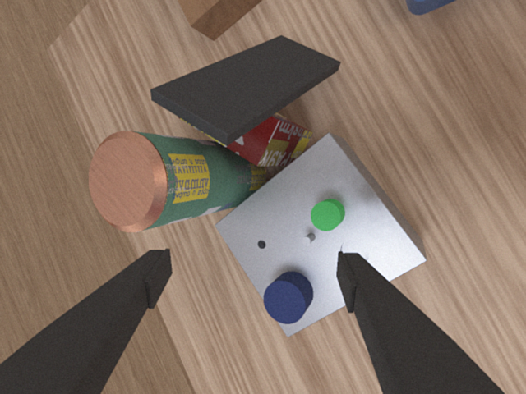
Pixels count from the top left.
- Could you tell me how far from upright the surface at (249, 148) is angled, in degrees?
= 90
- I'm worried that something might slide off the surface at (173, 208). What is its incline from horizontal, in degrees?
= 90
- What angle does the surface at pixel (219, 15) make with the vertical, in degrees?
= 0
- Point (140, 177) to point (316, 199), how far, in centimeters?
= 11
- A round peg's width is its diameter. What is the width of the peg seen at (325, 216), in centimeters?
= 2
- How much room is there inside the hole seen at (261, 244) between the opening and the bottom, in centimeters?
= 1
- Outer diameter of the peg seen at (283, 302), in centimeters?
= 3
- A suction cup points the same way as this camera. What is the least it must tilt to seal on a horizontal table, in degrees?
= 24
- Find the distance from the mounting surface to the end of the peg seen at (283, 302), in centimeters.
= 2
